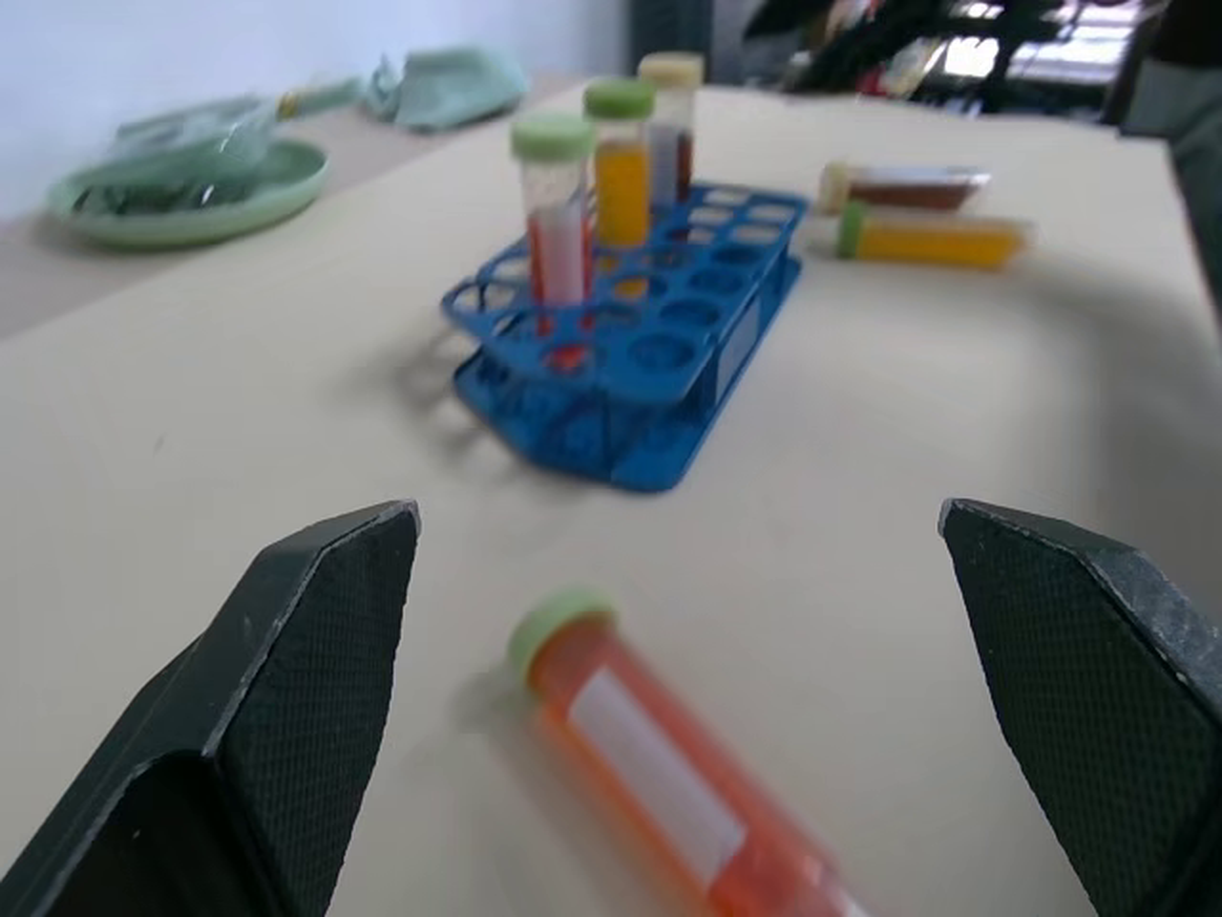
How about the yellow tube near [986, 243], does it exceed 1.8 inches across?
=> No.
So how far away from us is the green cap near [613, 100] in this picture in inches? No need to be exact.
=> 14 inches.
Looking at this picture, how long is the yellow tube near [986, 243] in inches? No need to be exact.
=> 4 inches.
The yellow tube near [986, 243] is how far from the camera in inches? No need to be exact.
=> 18 inches.
